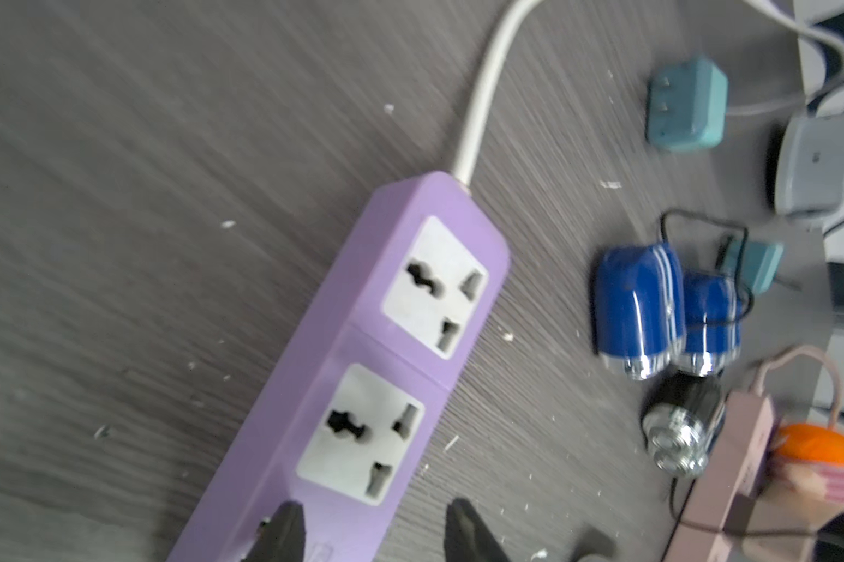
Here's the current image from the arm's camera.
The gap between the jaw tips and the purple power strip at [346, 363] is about 39 mm.
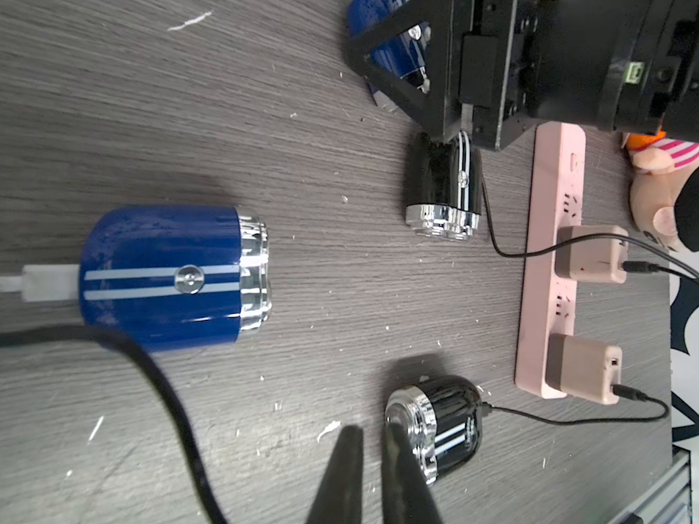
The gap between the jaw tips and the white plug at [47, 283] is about 127 mm.
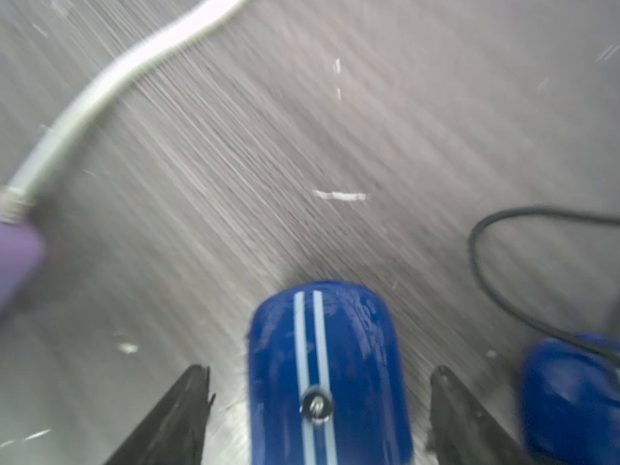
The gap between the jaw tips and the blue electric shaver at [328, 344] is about 16 mm.
